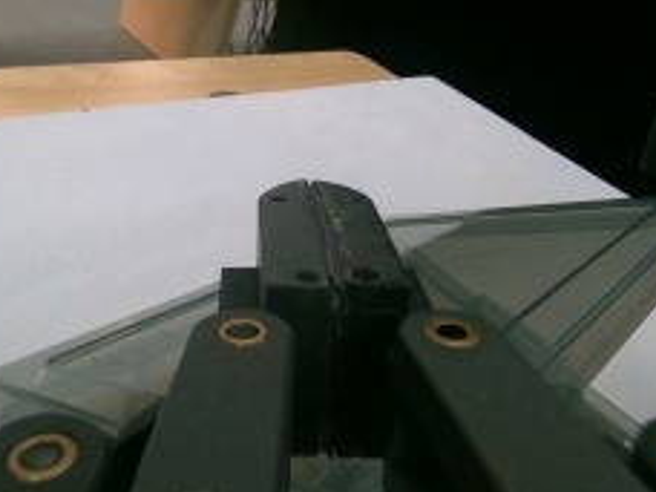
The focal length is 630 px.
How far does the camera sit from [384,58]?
1.455m

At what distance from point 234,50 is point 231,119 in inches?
66.52

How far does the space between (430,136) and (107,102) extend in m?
0.263

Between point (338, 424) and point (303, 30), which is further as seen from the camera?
point (303, 30)

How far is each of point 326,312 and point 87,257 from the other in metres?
0.224

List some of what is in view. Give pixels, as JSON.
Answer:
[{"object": "lid", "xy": [559, 266]}]

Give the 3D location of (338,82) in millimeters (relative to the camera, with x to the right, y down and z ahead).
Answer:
(8, -163, 623)

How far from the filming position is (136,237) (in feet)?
0.990

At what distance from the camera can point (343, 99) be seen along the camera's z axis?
53.9 centimetres

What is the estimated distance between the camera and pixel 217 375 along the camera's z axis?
0.066 meters

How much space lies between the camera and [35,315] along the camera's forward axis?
24.2 centimetres

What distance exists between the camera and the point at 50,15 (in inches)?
81.29

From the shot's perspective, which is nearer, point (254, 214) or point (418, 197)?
point (254, 214)

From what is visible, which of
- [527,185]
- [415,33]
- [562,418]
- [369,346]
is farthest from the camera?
[415,33]

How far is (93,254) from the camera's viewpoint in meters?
0.281

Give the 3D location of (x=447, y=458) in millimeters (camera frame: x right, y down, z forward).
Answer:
(11, 21, 64)

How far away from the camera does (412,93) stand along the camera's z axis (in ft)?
1.987
